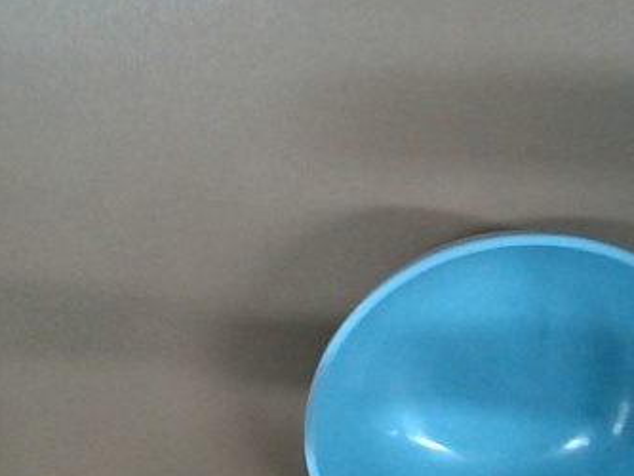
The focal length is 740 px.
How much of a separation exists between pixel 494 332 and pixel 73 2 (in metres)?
0.191

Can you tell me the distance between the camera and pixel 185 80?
0.864ft

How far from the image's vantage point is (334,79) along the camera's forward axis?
259 millimetres

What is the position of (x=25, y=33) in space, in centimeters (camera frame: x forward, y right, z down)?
(26.3, -10.4, -7.3)

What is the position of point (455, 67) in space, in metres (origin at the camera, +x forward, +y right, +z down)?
(0.256, 0.047, -0.058)

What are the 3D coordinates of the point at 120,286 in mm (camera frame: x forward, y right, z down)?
(285, -76, 19)

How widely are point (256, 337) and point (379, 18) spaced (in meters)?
0.127

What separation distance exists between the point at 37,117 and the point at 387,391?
16.5 centimetres

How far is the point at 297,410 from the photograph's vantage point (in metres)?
0.294

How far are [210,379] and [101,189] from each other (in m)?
0.086

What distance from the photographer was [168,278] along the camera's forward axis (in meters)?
0.283

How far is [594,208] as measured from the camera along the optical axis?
10.40 inches

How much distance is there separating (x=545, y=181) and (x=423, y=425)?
0.334 ft

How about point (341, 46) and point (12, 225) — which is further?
point (12, 225)

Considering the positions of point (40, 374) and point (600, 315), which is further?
point (40, 374)

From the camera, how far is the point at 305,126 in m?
0.264

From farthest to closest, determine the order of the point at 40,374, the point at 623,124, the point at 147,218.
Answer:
the point at 40,374 > the point at 147,218 > the point at 623,124

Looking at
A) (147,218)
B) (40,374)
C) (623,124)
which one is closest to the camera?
(623,124)

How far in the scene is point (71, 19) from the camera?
26.1 centimetres

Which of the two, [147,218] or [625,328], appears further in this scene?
[147,218]

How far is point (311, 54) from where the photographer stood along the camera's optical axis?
0.258 metres

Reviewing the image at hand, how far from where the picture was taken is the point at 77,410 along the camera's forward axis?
30.1 cm

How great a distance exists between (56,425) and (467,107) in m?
0.208
